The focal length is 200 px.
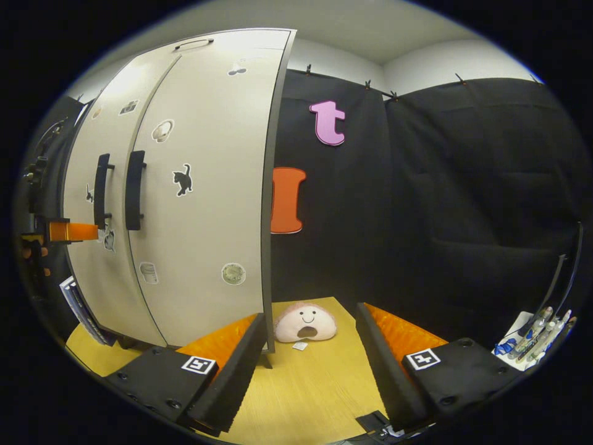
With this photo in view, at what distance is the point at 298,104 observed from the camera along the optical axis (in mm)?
824

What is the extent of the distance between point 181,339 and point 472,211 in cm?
114.8

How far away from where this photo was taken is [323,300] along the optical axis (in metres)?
0.92

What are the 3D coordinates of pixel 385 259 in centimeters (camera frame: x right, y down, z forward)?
(49.7, 23.7, 101.2)

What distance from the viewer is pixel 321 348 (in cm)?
53.7

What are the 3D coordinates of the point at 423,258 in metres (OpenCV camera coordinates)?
(0.637, 0.204, 0.831)

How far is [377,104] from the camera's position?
2.998 feet

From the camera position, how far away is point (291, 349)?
52.7 cm

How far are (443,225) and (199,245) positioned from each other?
3.184 ft

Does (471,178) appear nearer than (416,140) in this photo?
Yes

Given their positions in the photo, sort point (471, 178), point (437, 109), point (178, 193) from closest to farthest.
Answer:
point (178, 193) → point (471, 178) → point (437, 109)

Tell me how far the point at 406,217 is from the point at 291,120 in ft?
2.63

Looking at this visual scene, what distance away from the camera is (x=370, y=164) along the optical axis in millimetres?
940

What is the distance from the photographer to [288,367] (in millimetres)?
435

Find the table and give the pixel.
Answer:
(311,384)

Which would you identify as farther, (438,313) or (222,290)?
(438,313)

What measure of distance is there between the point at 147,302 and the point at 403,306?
3.742 feet

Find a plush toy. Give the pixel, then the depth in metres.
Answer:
[305, 322], 0.560 metres

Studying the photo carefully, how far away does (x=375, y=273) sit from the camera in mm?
1008
